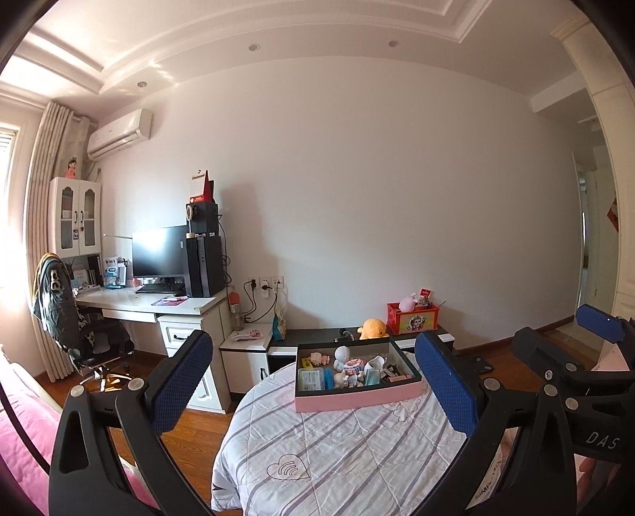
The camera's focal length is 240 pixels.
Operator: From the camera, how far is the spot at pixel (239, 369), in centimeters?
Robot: About 135 cm.
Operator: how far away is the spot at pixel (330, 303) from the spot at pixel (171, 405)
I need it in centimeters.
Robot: It's about 164 cm.
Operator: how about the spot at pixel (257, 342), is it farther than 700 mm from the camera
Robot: yes
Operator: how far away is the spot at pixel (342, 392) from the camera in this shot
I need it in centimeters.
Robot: Close to 45 cm.
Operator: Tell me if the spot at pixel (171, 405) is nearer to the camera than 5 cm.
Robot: no
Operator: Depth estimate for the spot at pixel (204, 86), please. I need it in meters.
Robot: I'd say 1.57 m.
